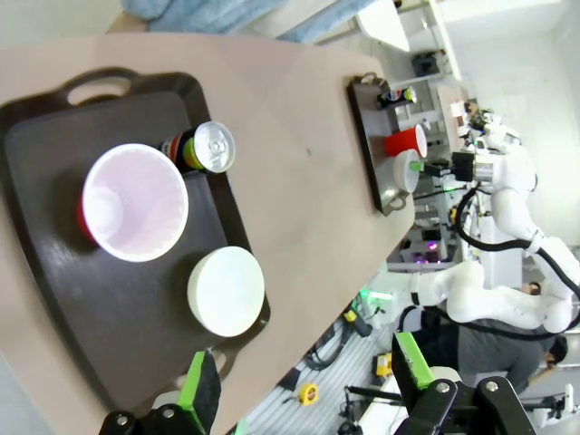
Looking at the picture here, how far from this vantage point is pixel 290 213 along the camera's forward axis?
1.921 feet

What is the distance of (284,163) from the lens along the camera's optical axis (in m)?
0.578

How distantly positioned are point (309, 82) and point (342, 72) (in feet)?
0.584

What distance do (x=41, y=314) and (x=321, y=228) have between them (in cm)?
51.9

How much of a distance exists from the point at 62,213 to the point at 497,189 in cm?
90.3

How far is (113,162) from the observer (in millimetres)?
258

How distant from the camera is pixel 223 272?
1.272ft

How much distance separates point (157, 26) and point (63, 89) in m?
0.293

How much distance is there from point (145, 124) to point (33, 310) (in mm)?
253

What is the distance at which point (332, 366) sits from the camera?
0.929 meters

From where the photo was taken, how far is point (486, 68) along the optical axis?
11.212ft

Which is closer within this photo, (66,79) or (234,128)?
(66,79)

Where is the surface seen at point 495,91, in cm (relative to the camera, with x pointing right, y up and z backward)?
(272.7, 173.3, -352.7)

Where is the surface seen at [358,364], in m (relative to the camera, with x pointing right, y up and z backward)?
(0.240, -0.497, -1.061)

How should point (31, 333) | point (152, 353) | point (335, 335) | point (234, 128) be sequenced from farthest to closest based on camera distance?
1. point (335, 335)
2. point (234, 128)
3. point (152, 353)
4. point (31, 333)

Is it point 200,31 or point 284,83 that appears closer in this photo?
point 200,31

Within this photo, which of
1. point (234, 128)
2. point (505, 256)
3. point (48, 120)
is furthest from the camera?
point (505, 256)

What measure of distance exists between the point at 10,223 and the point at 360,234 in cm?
71.6

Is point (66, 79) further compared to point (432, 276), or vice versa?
point (432, 276)

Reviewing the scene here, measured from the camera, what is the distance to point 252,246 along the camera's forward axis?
508mm

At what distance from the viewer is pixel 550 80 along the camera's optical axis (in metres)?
2.945

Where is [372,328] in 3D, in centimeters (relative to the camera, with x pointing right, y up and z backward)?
(27.5, -35.4, -103.8)

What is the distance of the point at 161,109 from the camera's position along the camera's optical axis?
388 millimetres
